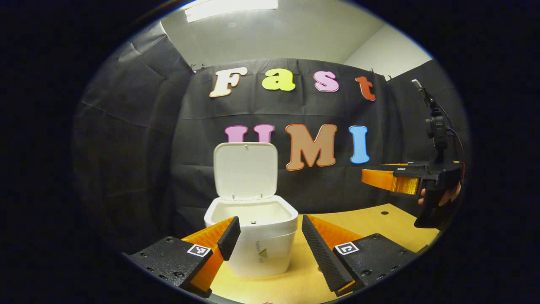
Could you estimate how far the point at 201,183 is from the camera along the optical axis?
0.80 metres

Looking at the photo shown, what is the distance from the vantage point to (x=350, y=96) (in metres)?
0.73

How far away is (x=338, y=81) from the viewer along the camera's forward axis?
0.74 meters

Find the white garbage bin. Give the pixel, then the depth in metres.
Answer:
(258, 236), 0.220 metres

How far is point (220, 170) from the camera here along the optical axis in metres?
0.37

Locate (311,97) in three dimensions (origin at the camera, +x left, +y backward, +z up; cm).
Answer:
(-26.8, -77.6, 41.4)

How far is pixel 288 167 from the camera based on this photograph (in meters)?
0.79

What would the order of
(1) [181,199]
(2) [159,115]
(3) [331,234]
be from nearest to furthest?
1. (3) [331,234]
2. (2) [159,115]
3. (1) [181,199]

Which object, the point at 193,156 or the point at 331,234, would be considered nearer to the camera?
the point at 331,234

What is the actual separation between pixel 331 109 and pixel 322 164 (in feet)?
1.33

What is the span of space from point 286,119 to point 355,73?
0.79m

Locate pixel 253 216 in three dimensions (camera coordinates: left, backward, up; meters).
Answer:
(0.054, -0.388, -0.235)

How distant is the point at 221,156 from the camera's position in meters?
0.36

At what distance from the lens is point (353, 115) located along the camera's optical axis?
2.410 feet

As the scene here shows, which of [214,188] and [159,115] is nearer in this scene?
[159,115]

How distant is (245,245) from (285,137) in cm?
66.0

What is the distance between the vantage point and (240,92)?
81.0 cm

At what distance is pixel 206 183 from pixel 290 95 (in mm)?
874
